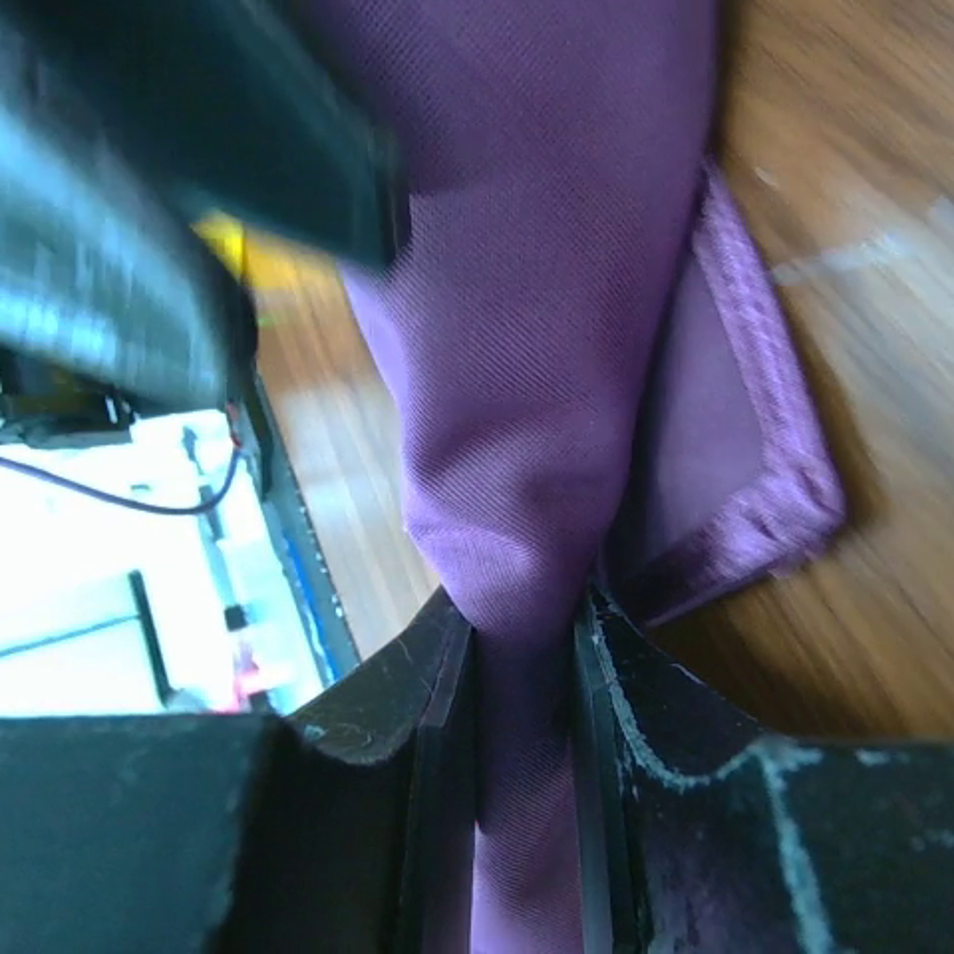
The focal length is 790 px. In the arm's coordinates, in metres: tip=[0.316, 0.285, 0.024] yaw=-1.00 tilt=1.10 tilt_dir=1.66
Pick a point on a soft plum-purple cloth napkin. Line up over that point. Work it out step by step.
Soft plum-purple cloth napkin: at (539, 299)
Spot straight below the gripper: (586, 565)
Gap right in the picture: about 0.023 m, after correcting for the viewing angle (in raw pixels, the point is left of the landing spot)
Gap up in the picture: about 0.059 m
Picture right, in the arm's axes = (cos(yaw), sin(yaw)) = (cos(-1.00), sin(-1.00)) = (0.540, -0.841)
Picture up, in the arm's axes = (-sin(yaw), cos(yaw)) = (0.841, 0.540)
Move = gap right * picture right + gap up * picture up = 0.023 * (0.540, -0.841) + 0.059 * (0.841, 0.540) = (0.062, 0.013) m
Target = tip + move = (0.316, 0.285) + (0.062, 0.013) = (0.378, 0.298) m
Distance to move = sqrt(0.062^2 + 0.013^2) = 0.063 m
Lined up to begin with (within 0.02 m)? 0.063 >= 0.02, so no
